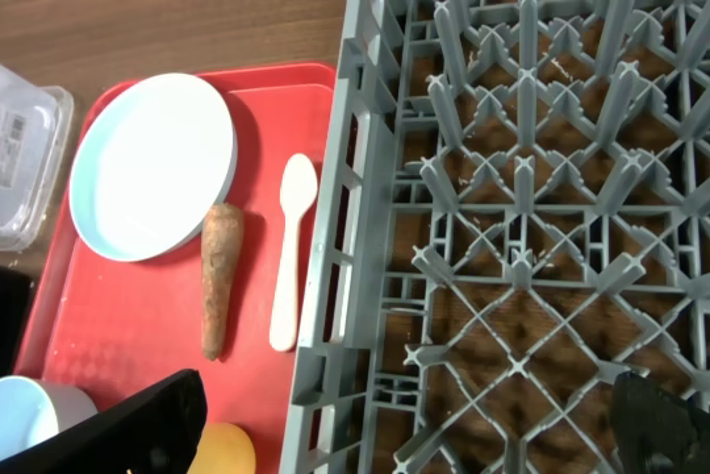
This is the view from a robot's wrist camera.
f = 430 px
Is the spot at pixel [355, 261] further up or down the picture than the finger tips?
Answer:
In the picture, the spot at pixel [355, 261] appears further up.
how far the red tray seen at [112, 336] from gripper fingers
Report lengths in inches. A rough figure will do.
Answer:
Close to 15 in.
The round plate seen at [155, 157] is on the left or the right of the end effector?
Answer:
Left, no doubt.
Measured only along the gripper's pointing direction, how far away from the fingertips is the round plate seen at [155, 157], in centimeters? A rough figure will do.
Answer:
The round plate seen at [155, 157]: 33 cm.
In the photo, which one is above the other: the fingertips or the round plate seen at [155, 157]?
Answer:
The round plate seen at [155, 157] appears above the fingertips in the photo.
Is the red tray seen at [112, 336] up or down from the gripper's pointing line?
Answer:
Move down.
